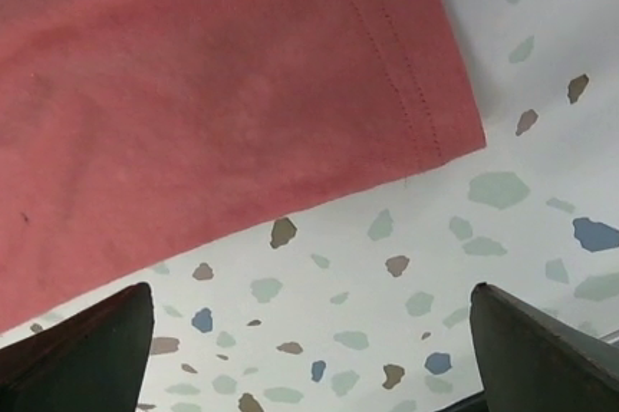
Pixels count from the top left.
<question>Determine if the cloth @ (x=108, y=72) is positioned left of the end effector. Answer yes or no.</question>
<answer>Yes.</answer>
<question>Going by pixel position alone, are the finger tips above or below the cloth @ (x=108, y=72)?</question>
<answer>Below.</answer>
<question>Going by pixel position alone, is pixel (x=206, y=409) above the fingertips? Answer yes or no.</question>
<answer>No.</answer>
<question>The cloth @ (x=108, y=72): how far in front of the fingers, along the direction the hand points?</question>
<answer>Around 6 centimetres.</answer>
